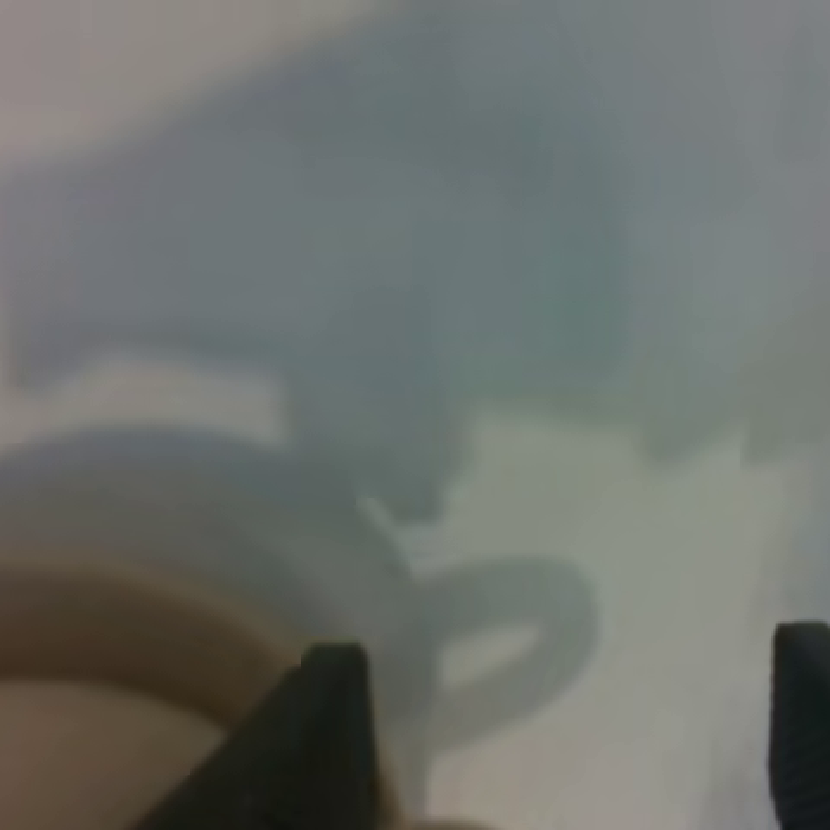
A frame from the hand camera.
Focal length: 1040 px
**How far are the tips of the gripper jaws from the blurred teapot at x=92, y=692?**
The Euclidean distance from the gripper fingertips to the blurred teapot at x=92, y=692 is 0.079 metres.

